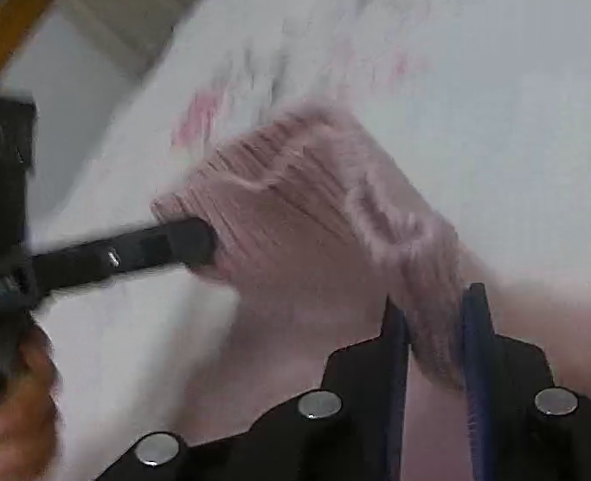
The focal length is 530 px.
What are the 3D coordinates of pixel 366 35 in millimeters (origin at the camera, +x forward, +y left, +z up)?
(495, -65, 200)

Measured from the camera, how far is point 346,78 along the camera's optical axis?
47.8cm

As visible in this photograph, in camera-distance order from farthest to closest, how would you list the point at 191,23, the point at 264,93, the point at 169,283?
1. the point at 191,23
2. the point at 264,93
3. the point at 169,283

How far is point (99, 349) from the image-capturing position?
21.72 inches

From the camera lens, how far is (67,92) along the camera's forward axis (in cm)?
141.1

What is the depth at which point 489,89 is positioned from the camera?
33.2cm

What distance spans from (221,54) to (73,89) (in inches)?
33.68

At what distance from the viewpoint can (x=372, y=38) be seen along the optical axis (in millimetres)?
481

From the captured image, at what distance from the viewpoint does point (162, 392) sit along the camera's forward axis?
426mm

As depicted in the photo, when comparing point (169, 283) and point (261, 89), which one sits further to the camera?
point (261, 89)

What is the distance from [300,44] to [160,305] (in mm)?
328

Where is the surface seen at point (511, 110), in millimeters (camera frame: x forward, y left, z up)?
(307, -134, 81)

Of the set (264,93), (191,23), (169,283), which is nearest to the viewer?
(169,283)

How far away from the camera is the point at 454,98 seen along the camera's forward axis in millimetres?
356

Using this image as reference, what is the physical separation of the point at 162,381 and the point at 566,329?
32.9 cm

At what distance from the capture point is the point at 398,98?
40.4cm

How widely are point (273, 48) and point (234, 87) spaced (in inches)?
2.75

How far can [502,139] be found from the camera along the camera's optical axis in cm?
30.2

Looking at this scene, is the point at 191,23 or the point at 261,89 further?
the point at 191,23

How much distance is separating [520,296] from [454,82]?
0.19m

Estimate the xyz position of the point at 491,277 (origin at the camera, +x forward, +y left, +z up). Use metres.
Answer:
(0.260, -0.099, -0.020)

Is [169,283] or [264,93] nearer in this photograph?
[169,283]

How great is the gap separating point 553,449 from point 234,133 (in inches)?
21.52
